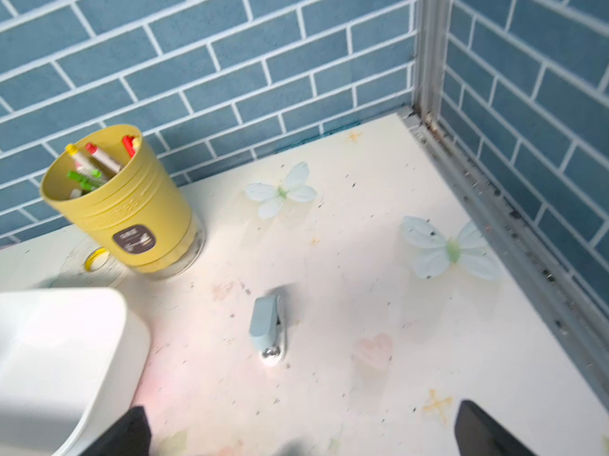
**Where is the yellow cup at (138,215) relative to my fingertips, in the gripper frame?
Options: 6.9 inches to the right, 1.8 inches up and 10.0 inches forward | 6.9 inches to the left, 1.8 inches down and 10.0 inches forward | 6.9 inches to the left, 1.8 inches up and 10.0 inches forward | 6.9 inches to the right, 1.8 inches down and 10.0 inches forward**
6.9 inches to the left, 1.8 inches down and 10.0 inches forward

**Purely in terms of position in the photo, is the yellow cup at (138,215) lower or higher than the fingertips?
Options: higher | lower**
higher

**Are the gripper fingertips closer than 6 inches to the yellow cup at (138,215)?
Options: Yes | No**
No

